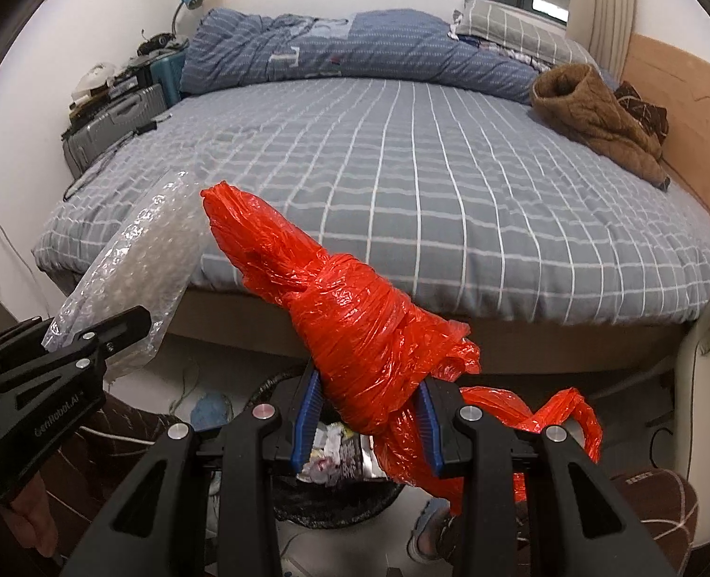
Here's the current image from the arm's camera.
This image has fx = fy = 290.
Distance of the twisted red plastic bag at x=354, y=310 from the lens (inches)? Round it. That's 4 in.
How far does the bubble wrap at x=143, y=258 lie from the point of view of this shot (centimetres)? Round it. Somewhere near 13 cm.
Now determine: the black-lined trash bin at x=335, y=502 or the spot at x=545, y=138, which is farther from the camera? The spot at x=545, y=138, I'd say.
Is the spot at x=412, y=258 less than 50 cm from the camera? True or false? True.
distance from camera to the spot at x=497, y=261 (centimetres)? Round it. Depth: 27 cm.
